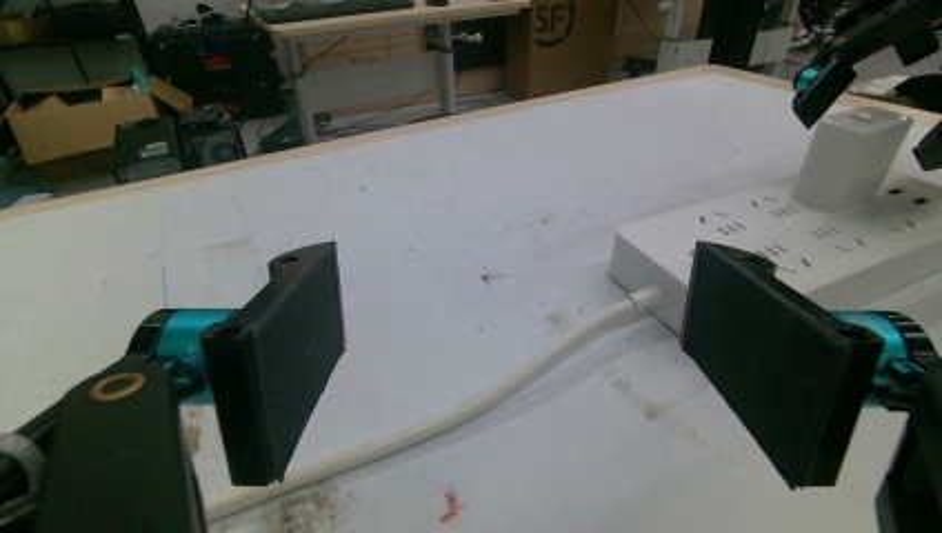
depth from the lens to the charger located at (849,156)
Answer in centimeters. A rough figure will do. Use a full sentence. Seen from the camera, the charger located at (849,156) lies at a depth of 26 centimeters.
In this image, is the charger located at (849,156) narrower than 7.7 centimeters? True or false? True
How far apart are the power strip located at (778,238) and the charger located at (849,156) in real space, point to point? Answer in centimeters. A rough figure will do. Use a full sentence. Between the power strip located at (778,238) and the charger located at (849,156), the distance is 6 centimeters.
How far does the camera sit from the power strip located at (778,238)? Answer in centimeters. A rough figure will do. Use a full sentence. Measured from the camera, the power strip located at (778,238) is 26 centimeters away.
